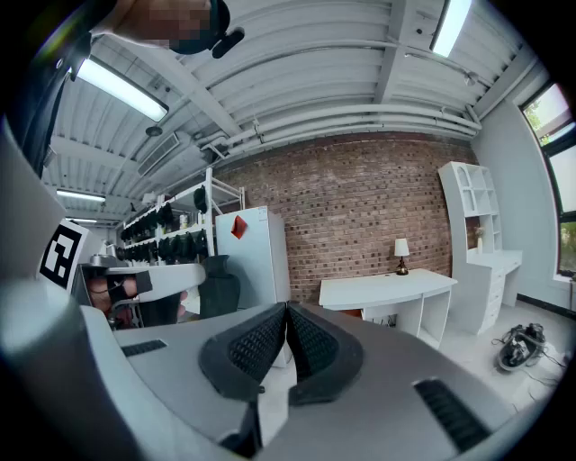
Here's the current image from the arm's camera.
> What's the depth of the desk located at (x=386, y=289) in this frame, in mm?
Relative to the camera, the desk located at (x=386, y=289) sits at a depth of 948 mm.
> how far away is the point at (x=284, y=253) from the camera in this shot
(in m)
The camera is separated from the point at (x=284, y=253) by 1.453 m.
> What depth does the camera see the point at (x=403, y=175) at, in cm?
Relative to the camera, the point at (x=403, y=175) sits at a depth of 129.7 cm.
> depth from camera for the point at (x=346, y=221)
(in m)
The distance between the lens and the point at (x=346, y=221) is 1.456 m.
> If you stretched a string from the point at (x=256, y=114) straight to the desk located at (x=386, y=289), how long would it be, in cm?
The 3D distance between the point at (x=256, y=114) and the desk located at (x=386, y=289) comes to 241.8 cm.
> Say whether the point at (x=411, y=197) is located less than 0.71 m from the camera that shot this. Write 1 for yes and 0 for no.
0
